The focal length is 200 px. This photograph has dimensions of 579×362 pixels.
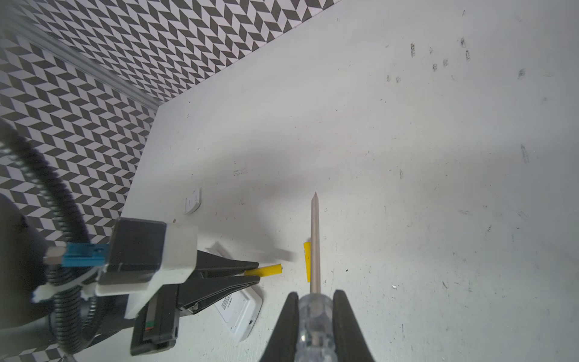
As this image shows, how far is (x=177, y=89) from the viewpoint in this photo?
63.7 cm

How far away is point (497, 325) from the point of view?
14.8 centimetres

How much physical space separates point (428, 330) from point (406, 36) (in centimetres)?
31.2

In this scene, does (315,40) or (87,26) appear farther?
(87,26)

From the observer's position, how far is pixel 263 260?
0.274 metres

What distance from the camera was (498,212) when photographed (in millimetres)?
165

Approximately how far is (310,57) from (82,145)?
71.5 centimetres

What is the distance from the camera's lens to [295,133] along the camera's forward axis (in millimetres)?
312

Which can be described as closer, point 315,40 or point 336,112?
point 336,112

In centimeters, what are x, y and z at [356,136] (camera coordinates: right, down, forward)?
(6.3, -6.1, 25.5)

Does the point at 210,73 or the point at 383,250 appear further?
the point at 210,73

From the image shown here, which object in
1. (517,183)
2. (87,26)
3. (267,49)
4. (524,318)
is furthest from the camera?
(87,26)

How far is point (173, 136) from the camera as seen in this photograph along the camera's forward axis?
1.856 feet

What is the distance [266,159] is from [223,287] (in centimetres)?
18.8

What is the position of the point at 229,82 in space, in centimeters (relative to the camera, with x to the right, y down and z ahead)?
(-18.5, -23.5, 47.9)

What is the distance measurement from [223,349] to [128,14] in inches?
25.89

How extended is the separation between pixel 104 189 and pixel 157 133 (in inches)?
8.95

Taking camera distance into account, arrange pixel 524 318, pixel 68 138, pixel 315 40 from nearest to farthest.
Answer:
pixel 524 318, pixel 315 40, pixel 68 138

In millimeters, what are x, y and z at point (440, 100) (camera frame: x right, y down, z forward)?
(141, -88, 215)

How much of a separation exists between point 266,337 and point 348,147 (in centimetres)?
23.9

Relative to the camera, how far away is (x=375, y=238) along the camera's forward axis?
0.208 metres

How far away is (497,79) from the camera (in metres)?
0.194

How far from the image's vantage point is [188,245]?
13.7 centimetres
